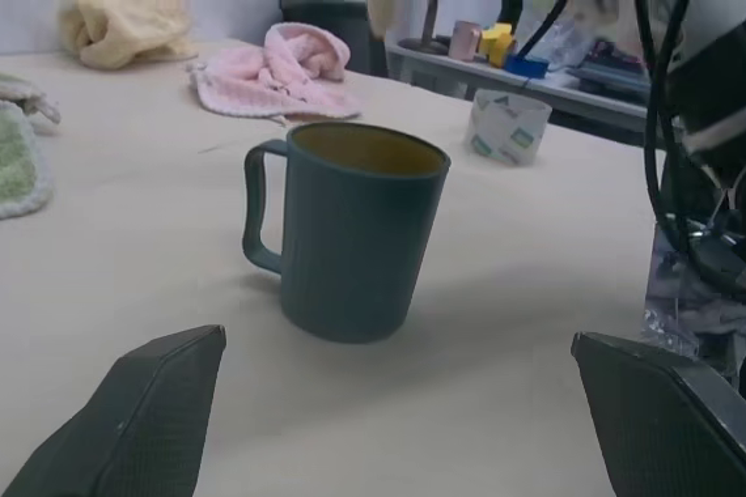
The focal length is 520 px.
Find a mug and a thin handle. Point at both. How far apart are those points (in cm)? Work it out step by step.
Mug: at (363, 183), depth ≈ 21.3 cm
Thin handle: at (267, 260), depth ≈ 28.7 cm
Difference in the image plane ≈ 5.8 cm
Depth difference = 28.7 - 21.3 = 7.4 cm
Straight-line distance = sqrt(difference in the image plane^2 + depth difference^2) = sqrt(5.8^2 + 7.4^2) = 9.4 cm
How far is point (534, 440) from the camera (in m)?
0.223
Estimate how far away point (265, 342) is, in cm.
25.0
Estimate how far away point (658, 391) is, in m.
0.074
